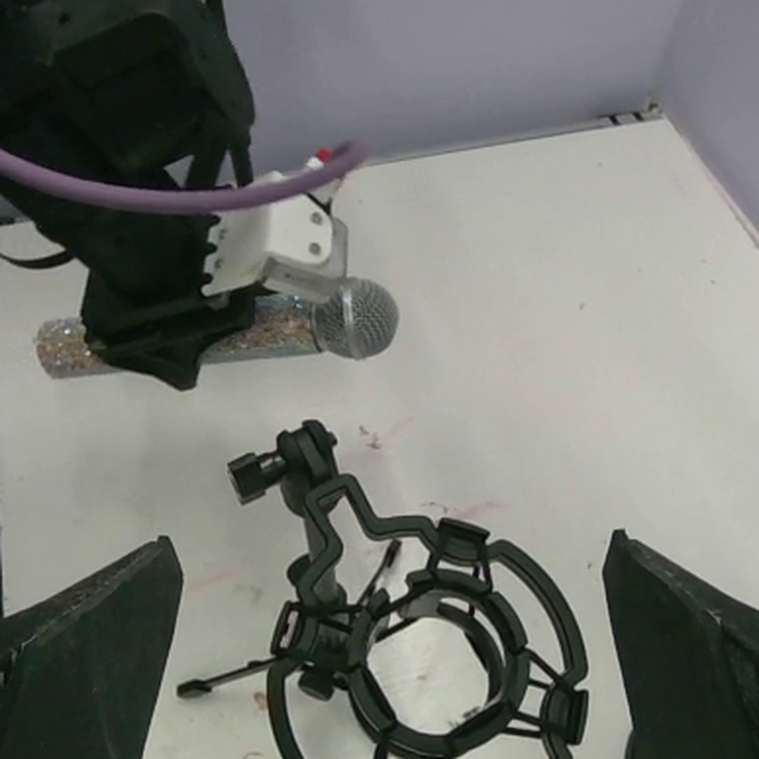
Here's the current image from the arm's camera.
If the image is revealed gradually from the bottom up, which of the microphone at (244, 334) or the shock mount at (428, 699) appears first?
the shock mount
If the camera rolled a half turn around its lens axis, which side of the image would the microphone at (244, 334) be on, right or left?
right
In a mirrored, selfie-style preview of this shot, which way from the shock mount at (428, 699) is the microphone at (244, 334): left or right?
right
